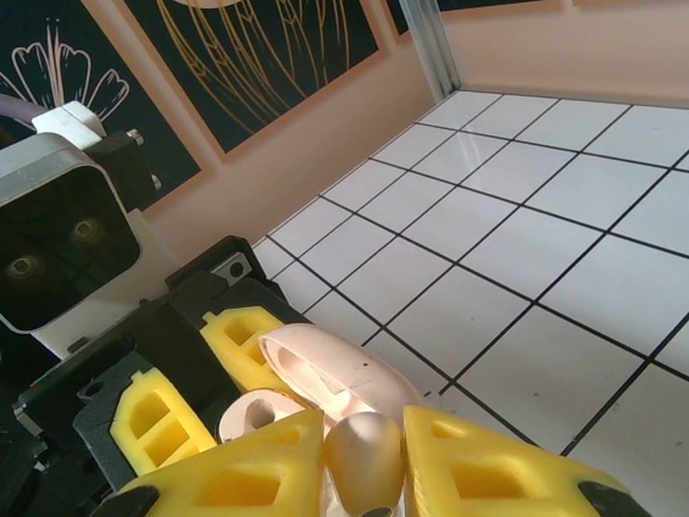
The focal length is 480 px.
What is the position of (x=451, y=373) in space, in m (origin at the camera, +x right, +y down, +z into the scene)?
(0.088, 0.095, 0.394)

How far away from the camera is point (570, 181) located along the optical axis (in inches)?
19.91

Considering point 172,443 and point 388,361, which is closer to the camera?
point 172,443

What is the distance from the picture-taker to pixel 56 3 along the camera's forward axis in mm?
567

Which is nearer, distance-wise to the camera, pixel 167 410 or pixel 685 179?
pixel 167 410

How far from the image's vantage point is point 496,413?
35.1 cm

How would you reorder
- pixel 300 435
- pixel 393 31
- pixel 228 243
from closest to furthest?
pixel 300 435, pixel 228 243, pixel 393 31

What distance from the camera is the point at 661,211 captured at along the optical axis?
0.421 m

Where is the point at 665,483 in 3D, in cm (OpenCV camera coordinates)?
(18.6, 13.1, 27.3)

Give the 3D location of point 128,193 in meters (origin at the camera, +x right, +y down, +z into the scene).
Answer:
(-0.068, -0.021, 0.153)

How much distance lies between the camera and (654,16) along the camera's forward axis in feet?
1.702

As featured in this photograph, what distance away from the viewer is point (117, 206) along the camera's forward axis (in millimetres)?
138

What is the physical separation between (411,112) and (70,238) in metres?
0.793

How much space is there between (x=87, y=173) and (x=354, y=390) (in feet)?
0.293

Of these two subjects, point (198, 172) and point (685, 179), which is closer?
point (685, 179)

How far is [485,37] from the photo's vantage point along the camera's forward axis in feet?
2.422

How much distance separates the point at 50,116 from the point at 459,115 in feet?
2.154

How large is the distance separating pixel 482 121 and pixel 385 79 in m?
0.210

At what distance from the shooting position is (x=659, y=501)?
0.880 ft

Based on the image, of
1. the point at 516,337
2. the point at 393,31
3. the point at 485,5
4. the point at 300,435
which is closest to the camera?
the point at 300,435

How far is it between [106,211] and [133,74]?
0.581 meters

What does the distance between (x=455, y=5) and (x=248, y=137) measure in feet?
1.259

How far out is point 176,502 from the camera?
2.39 inches
